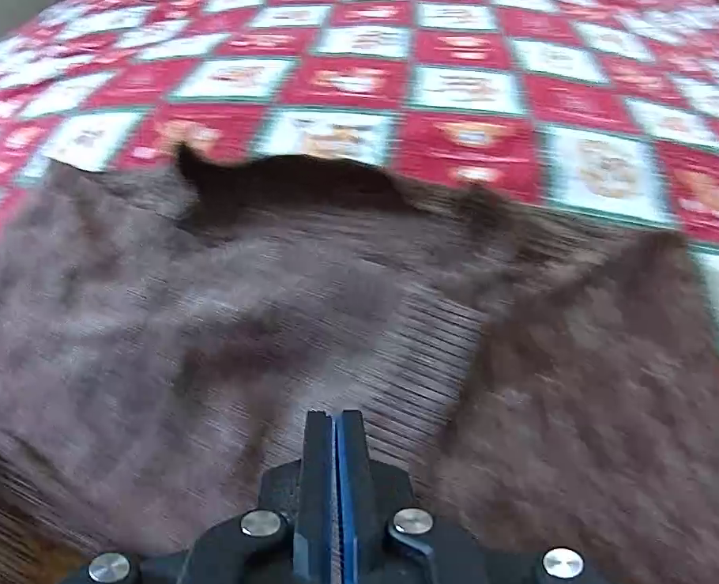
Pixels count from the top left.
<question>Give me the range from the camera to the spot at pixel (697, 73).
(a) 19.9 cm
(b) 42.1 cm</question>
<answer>(b) 42.1 cm</answer>
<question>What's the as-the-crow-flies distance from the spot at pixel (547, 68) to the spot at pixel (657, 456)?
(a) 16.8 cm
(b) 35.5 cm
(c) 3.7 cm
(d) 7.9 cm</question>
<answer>(b) 35.5 cm</answer>
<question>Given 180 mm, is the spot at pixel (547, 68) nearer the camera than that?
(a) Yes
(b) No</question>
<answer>(b) No</answer>
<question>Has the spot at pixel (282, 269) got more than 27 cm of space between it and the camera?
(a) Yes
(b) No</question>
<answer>(b) No</answer>
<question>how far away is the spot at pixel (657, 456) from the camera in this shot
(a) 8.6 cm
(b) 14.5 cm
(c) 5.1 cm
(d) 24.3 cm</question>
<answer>(b) 14.5 cm</answer>
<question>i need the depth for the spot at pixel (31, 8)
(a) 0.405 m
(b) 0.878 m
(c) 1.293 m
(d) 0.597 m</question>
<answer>(c) 1.293 m</answer>
